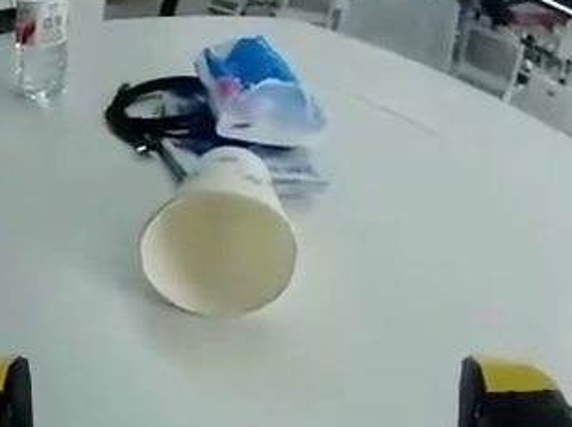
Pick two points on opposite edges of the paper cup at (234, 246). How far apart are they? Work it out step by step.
Physical size ~ 6.8 cm
Edge pixels: (175, 198), (286, 288)
Size in the image = sqrt((286 - 175)**2 + (288 - 198)**2) = 143 px
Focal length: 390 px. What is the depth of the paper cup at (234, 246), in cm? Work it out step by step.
Depth = focal length * physical size / size in the image = 390 * 6.8 / 143 = 18.5 cm
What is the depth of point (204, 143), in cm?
32.7
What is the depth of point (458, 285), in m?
0.248
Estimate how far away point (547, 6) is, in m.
3.541
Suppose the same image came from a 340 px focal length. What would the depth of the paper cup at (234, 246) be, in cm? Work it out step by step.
Depth = focal length * physical size / size in the image = 340 * 6.8 / 143 = 16.2 cm
